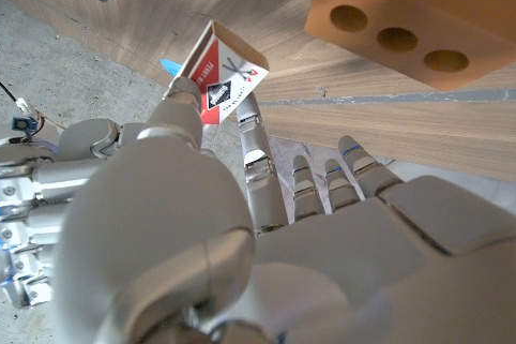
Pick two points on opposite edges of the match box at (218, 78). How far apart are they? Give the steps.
Real size ≈ 3.6 cm
Edges: (188, 56), (244, 98)
Size in pixels = √((244 - 188)² + (98 - 56)²) = 70 px
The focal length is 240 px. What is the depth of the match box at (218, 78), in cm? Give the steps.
Distance from the camera = focal length × real size / size in pixels = 240 × 3.6 / 70 = 12.3 cm
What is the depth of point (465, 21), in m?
0.103
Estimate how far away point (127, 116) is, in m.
0.759
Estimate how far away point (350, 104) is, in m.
0.331
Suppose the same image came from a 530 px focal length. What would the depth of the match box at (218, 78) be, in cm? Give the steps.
Distance from the camera = focal length × real size / size in pixels = 530 × 3.6 / 70 = 27.3 cm
